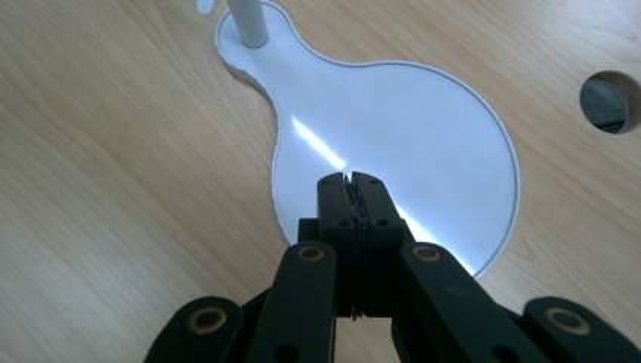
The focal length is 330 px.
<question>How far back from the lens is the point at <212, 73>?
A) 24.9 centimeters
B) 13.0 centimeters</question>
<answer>A) 24.9 centimeters</answer>
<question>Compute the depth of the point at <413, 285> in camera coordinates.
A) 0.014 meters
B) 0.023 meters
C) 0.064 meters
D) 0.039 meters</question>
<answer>C) 0.064 meters</answer>
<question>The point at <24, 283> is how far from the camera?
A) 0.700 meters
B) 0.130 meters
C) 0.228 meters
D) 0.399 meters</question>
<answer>C) 0.228 meters</answer>
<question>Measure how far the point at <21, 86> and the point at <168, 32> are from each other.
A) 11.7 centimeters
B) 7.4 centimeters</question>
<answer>A) 11.7 centimeters</answer>
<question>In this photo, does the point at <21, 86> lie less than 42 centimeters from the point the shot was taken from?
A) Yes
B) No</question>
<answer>A) Yes</answer>
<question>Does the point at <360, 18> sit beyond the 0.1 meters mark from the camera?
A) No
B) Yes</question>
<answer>B) Yes</answer>
